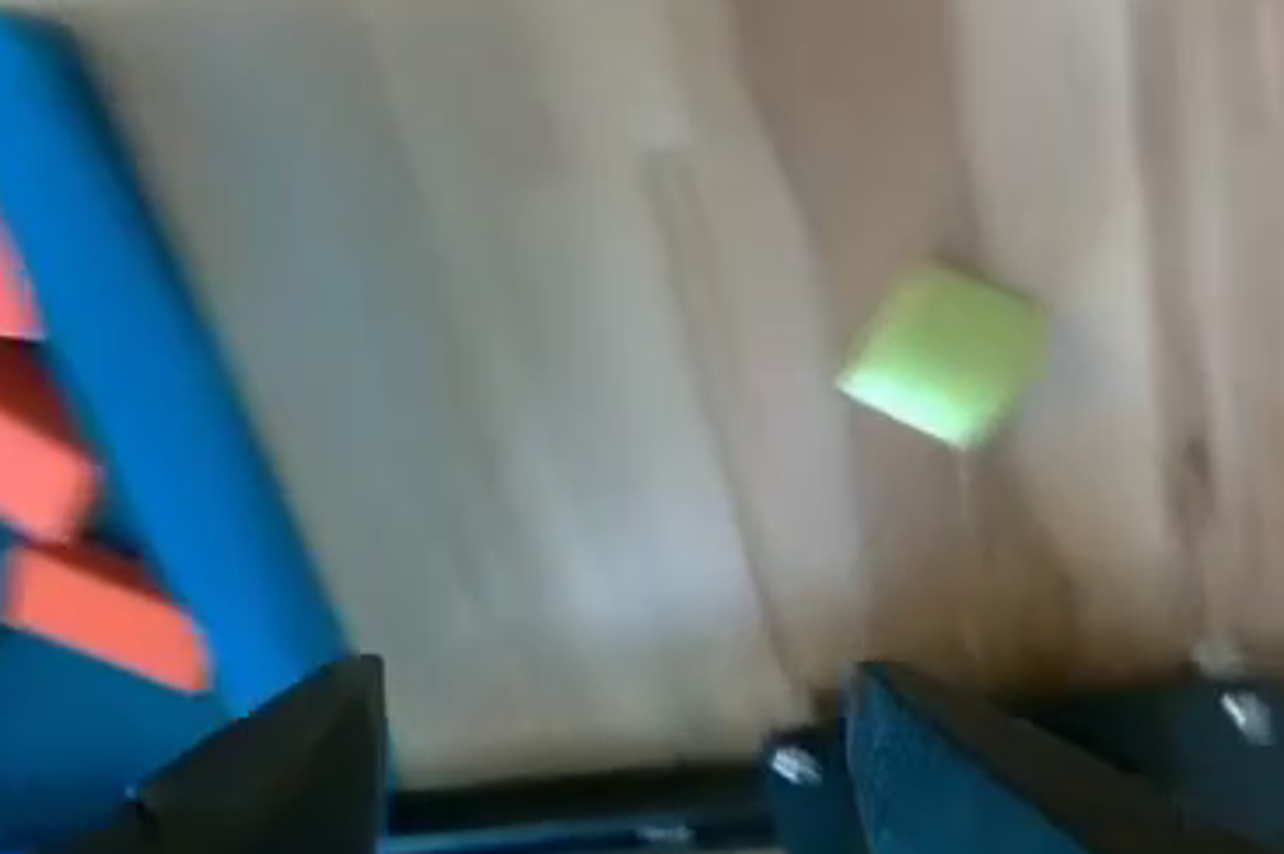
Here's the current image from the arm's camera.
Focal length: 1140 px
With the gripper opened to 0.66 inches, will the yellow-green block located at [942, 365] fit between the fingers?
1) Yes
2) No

2)

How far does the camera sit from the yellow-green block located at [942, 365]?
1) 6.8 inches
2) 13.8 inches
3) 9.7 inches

3)

